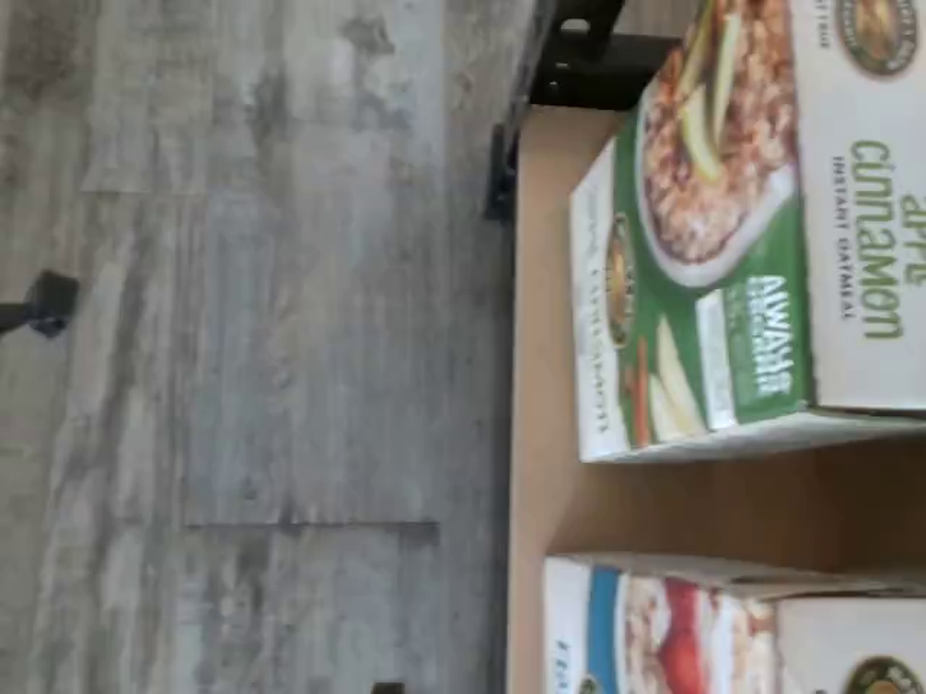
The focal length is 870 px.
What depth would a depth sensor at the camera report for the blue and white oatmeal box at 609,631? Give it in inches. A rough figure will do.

11 inches

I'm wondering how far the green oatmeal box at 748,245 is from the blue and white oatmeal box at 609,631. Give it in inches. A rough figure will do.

5 inches

